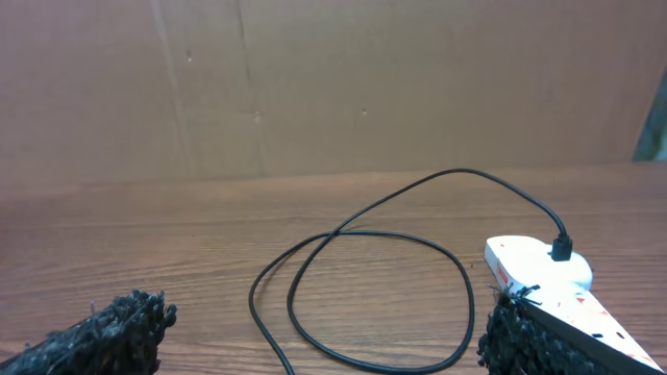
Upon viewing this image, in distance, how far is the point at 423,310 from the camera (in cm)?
32.8

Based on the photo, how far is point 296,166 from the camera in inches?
25.33

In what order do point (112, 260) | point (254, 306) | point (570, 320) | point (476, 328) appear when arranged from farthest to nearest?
point (112, 260)
point (254, 306)
point (476, 328)
point (570, 320)

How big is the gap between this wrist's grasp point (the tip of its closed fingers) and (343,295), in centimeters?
27.2

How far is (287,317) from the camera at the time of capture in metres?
0.33

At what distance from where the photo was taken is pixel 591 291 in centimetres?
33.4

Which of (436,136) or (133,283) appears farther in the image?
(436,136)

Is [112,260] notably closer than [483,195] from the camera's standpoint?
Yes

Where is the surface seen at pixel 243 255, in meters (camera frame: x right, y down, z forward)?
(-0.110, 0.088, 0.429)

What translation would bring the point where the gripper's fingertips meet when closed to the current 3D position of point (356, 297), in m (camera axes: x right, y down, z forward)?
(0.028, 0.080, 0.255)

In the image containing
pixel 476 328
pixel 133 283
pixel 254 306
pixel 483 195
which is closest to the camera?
pixel 476 328

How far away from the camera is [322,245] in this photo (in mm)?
434

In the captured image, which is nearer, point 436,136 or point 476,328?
point 476,328

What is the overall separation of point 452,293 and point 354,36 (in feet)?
1.34

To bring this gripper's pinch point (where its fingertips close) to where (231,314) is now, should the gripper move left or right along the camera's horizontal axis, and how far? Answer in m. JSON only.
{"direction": "left", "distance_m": 0.099}

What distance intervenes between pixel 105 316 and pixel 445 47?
0.58m

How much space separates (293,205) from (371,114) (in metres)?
0.21

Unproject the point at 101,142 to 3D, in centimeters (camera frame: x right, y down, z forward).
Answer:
(-44.1, -8.5, 64.6)

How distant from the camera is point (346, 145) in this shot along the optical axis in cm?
62.0

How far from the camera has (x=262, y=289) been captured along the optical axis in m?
0.37

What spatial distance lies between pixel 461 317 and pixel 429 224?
162 mm

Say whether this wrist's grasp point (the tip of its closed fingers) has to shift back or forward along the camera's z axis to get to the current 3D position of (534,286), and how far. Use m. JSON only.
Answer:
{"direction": "forward", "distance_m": 0.184}

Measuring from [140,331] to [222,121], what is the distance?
0.57m

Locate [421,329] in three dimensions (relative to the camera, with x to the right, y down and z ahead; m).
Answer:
(0.083, 0.131, 0.308)

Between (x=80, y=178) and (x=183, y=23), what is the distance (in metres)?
0.39

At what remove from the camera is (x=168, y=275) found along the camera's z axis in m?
0.40

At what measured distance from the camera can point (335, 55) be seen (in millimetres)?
556
